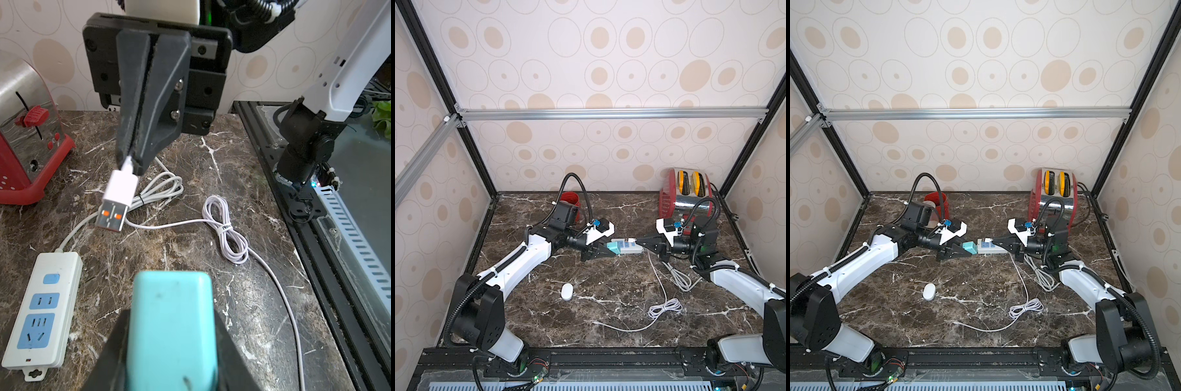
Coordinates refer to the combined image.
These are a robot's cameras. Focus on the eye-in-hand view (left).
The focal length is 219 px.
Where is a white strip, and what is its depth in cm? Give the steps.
Position in the image: (42, 311)
Edges: (20, 307), (71, 323)
Size in pixels = sqrt((71 - 20)**2 + (323 - 307)**2) = 53 px
Real size ~ 6.5 cm
Distance from the camera = focal length * real size / size in pixels = 219 * 6.5 / 53 = 26.9 cm
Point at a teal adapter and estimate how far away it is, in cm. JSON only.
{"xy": [171, 321], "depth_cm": 6.5}
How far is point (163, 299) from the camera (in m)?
0.067
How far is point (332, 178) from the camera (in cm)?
46.9
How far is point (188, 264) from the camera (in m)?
0.348
